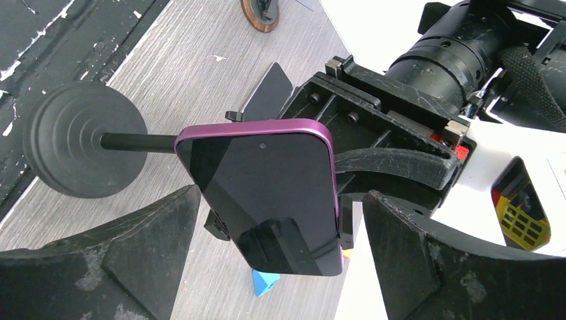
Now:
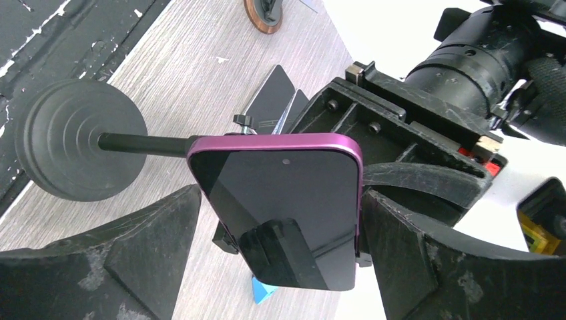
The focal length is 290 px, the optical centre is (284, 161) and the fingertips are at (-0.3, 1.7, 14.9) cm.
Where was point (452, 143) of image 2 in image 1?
[426, 129]
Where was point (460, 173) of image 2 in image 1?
[428, 155]
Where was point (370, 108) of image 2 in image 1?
[348, 99]
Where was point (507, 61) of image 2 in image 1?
[482, 50]
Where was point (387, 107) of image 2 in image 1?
[363, 97]
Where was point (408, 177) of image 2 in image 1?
[382, 161]
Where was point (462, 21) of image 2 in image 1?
[442, 15]
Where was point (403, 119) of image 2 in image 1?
[378, 108]
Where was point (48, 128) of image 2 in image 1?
[53, 129]
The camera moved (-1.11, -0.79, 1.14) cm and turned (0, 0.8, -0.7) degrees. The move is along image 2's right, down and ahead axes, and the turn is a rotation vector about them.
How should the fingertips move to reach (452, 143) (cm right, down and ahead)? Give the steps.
Match in image 1: (426, 129)
Lens distortion: small
With the camera's turn undone = (426, 129) rotated by (0, -0.8, 0.7) degrees = (421, 131)
Disparity in x = 421 - 452 = -31 px
Pixels from centre = 421 - 284 = 137 px
Depth = (focal length × move right - pixels from centre × move ahead) / disparity = (290 × (-1.11) - 137 × 1.14) / (-31) = (-321.9 - 156.18) / (-31) = -478.08 / (-31) = 15.4 cm
Right of the camera = (x - centre x) × depth / focal length = (452 - 284) × 15.4 / 290 = 8.9 cm
Down from the camera = (y - centre y) × depth / focal length = (143 - 161) × 15.4 / 290 = -1.0 cm
Offset = (right, down, depth) - fingertips = (8.9, -1.0, 15.4) - (-0.3, 1.7, 14.9) = (9.2, -2.7, 0.5) cm
Would the fingertips close on that exact spot? no
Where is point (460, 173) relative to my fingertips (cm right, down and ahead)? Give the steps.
Match in image 1: (428, 155)
Lens distortion: small
With the camera's turn undone = (428, 155) rotated by (0, -0.8, 0.7) degrees = (423, 157)
Disparity in x = 423 - 460 = -37 px
Pixels from centre = 423 - 284 = 139 px
Depth = (focal length × move right - pixels from centre × move ahead) / disparity = (290 × (-1.11) - 139 × 1.14) / (-37) = (-321.9 - 158.46) / (-37) = -480.36 / (-37) = 13.0 cm
Right of the camera = (x - centre x) × depth / focal length = (460 - 284) × 13.0 / 290 = 7.9 cm
Down from the camera = (y - centre y) × depth / focal length = (173 - 161) × 13.0 / 290 = 0.5 cm
Offset = (right, down, depth) - fingertips = (7.9, 0.5, 13.0) - (-0.3, 1.7, 14.9) = (8.2, -1.2, -1.9) cm
Would the fingertips close on that exact spot? no
